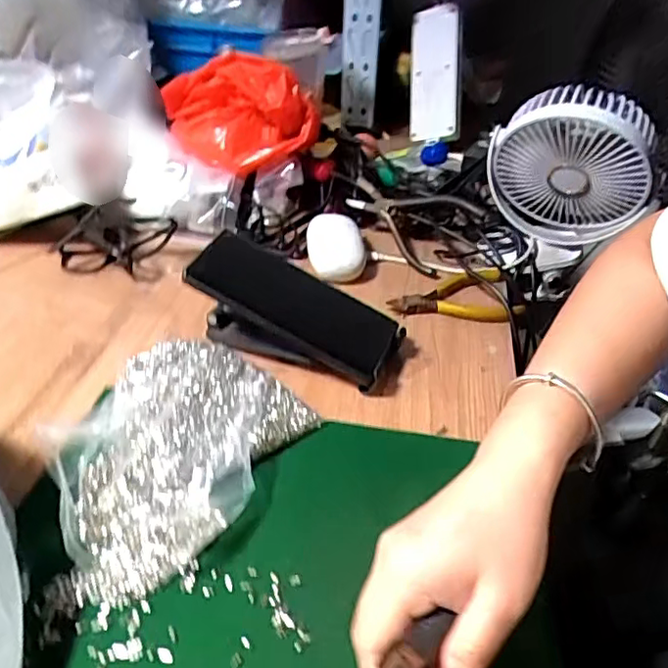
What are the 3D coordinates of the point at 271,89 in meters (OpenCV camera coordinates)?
(-0.062, -0.246, 0.611)

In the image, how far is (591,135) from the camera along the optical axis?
55.5cm

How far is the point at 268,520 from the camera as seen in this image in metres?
0.364

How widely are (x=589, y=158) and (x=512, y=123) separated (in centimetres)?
7.8

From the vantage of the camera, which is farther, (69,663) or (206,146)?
(206,146)

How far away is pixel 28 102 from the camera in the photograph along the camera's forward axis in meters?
0.577

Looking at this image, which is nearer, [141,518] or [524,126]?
[141,518]

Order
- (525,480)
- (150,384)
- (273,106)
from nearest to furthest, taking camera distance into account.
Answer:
(525,480), (150,384), (273,106)

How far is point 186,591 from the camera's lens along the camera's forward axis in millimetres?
329

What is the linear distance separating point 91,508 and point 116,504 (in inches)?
0.54

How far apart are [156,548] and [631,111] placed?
0.524 metres

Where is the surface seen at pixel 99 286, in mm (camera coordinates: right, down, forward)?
(-219, -44, 568)

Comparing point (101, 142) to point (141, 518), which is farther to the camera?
point (101, 142)

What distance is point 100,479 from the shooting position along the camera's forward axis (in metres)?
0.377

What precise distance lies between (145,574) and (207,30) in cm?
91.4

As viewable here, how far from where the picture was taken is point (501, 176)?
634mm

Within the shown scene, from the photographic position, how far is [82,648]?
0.996 ft

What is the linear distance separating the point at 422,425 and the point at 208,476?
0.526 feet

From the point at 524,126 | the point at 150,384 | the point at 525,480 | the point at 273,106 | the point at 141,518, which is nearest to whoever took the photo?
the point at 525,480

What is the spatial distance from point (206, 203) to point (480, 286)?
0.292 m

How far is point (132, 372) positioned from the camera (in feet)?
1.356

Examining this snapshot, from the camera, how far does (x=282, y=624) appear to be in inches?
12.43

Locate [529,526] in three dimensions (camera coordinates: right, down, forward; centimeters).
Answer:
(8.5, 8.3, 26.3)
